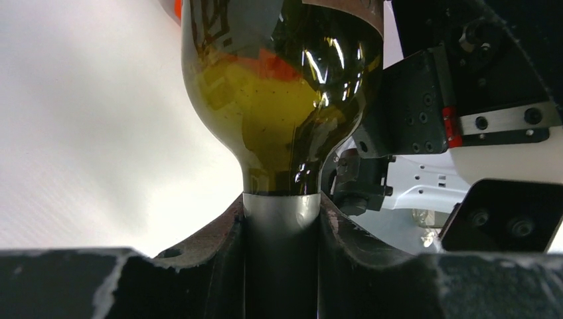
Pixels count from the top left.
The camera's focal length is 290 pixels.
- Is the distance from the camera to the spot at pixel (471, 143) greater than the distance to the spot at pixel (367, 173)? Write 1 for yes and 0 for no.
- 0
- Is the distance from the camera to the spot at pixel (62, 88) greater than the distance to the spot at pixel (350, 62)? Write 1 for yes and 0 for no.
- 1
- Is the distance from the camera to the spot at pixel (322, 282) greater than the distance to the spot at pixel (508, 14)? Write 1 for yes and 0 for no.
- 1
